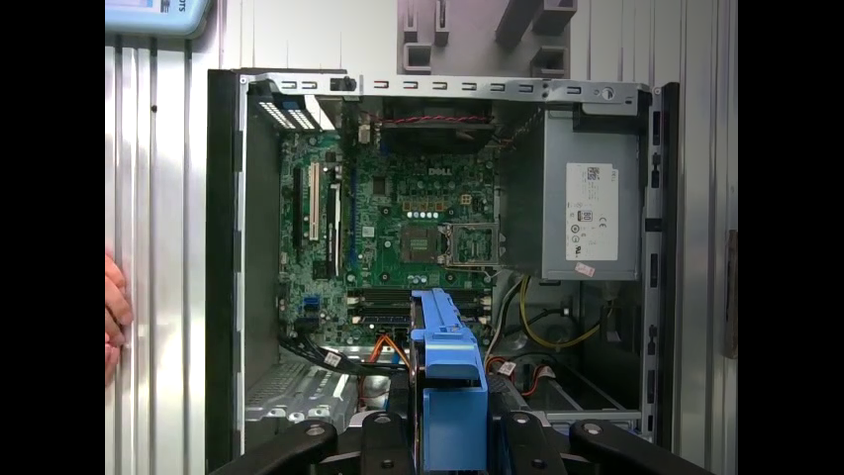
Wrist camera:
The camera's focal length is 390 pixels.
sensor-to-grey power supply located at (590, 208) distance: 31.4 cm
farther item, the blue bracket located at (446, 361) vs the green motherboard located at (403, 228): The green motherboard
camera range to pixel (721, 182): 48.1 cm
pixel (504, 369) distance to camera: 38.6 cm
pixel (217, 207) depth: 28.9 cm
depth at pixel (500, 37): 45.5 cm
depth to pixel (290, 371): 41.5 cm
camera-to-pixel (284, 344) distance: 40.8 cm
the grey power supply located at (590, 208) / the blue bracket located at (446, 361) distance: 23.7 cm
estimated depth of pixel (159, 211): 46.0 cm
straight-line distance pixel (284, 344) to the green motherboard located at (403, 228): 17.8 cm
